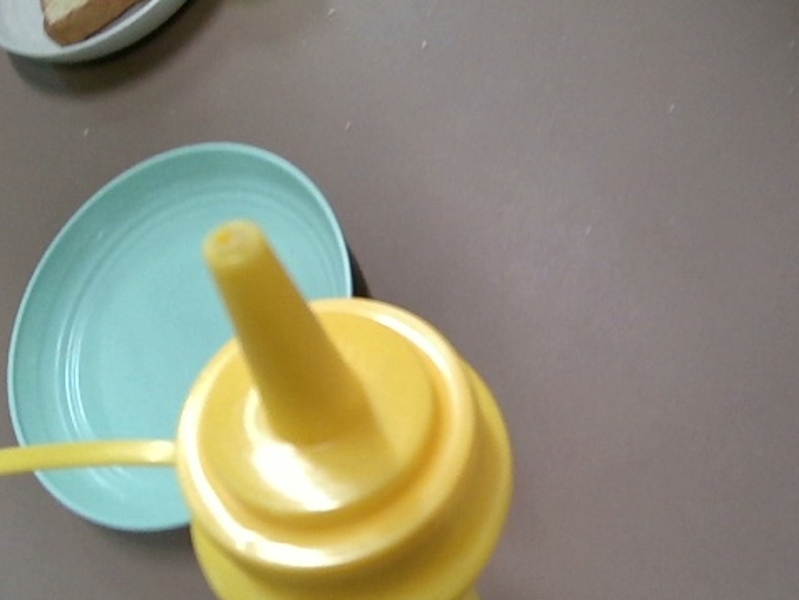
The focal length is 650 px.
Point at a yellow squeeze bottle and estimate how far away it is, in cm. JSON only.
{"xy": [344, 446], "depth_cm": 7.5}
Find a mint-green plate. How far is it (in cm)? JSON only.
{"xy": [121, 320], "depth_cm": 35.4}
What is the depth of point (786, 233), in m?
0.274
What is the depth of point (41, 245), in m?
0.397
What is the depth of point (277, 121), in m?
0.369
